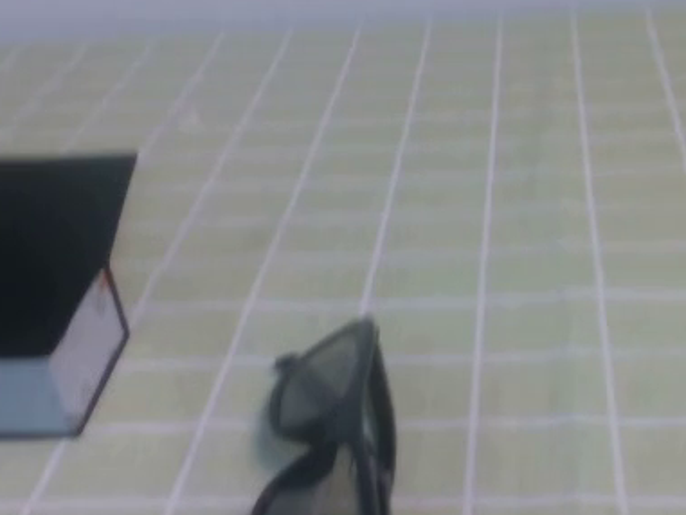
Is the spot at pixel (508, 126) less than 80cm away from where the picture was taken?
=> yes
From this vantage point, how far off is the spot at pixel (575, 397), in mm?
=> Somewhere near 375mm.
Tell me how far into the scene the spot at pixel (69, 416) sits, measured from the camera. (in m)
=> It's 0.388m away.
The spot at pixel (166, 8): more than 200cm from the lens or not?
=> no
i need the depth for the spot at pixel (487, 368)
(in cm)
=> The depth is 39.7cm.
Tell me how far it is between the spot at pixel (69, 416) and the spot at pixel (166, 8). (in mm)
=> Just about 456mm.
